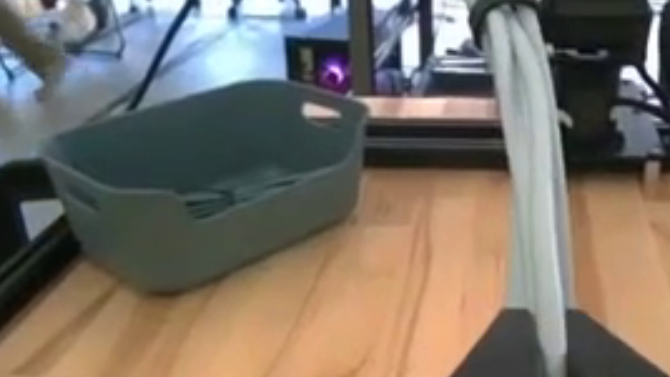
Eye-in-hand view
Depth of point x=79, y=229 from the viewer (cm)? about 56.9 centimetres
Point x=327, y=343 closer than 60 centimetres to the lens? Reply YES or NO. YES
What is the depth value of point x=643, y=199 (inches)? about 24.1 inches
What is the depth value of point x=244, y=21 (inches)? about 174.3 inches
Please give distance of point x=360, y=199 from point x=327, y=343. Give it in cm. about 19.7 centimetres
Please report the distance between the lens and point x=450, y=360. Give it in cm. about 44.9 centimetres
